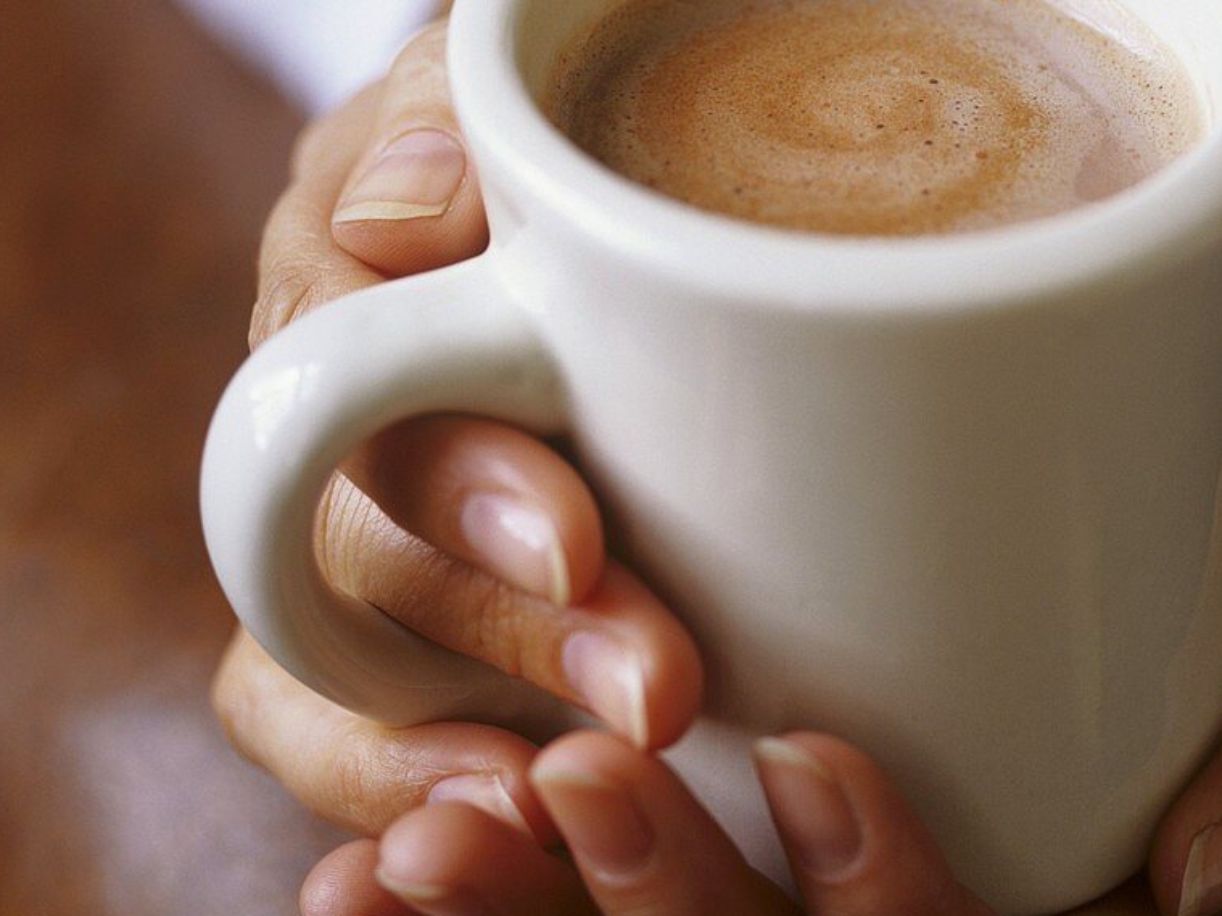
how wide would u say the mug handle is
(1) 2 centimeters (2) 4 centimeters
(2)
